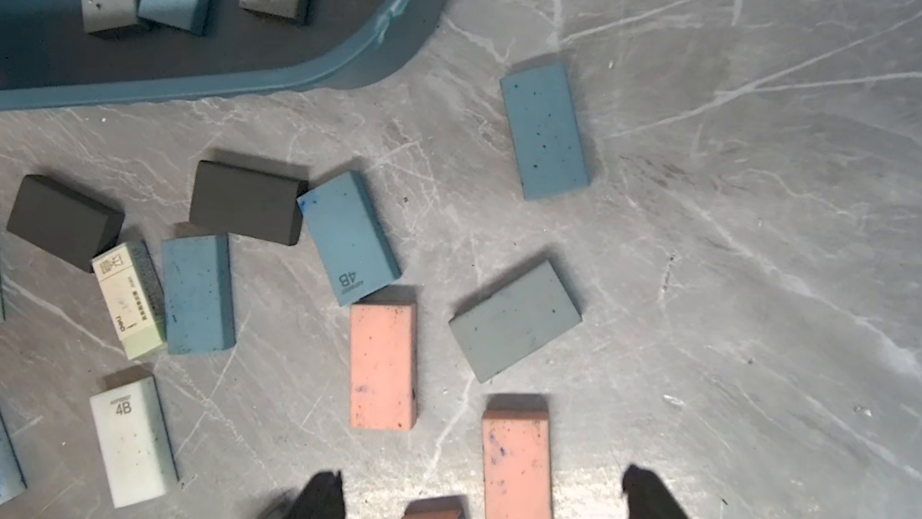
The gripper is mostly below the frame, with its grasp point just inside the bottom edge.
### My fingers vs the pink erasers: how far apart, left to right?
Left: 41 mm

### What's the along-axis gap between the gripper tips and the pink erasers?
101 mm

